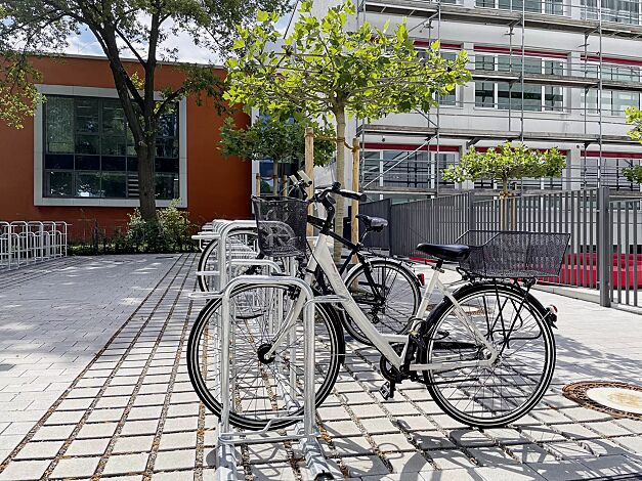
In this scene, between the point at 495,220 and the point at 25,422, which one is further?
the point at 495,220

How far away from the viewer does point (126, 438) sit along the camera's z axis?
128 inches

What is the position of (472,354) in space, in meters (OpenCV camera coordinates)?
(0.89, 0.67, 3.43)

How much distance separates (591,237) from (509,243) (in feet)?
18.1

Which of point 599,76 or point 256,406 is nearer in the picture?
point 256,406

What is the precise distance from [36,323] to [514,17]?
62.4 feet

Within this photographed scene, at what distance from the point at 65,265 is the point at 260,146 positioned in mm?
5896

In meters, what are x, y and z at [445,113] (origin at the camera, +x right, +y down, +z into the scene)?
(4.47, -4.56, 20.81)

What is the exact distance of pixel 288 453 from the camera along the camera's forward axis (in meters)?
3.06

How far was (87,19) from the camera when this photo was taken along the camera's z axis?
1838 cm

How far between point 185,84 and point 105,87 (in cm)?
651

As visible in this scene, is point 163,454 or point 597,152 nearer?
point 163,454

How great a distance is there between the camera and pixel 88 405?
381 centimetres

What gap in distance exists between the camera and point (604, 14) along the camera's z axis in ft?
74.5

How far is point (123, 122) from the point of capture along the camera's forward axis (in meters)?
24.2

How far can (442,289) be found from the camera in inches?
132

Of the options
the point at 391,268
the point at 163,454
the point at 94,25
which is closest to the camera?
the point at 163,454

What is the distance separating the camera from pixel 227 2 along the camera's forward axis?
17.5 meters

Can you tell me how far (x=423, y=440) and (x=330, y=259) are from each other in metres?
1.13

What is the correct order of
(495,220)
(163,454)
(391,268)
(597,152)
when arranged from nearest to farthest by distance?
(163,454)
(391,268)
(495,220)
(597,152)

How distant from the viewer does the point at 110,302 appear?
845 centimetres

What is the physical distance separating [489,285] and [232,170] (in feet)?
72.3

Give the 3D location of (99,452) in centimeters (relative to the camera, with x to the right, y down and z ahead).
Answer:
(-116, 112, 305)
